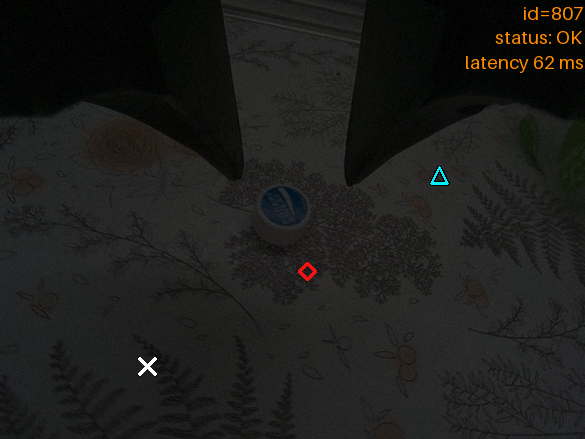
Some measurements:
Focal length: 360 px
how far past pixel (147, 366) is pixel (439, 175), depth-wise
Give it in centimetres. about 9.6 cm
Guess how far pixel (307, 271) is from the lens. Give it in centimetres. about 18.5 cm
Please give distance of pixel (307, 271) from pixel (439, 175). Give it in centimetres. about 12.3 cm
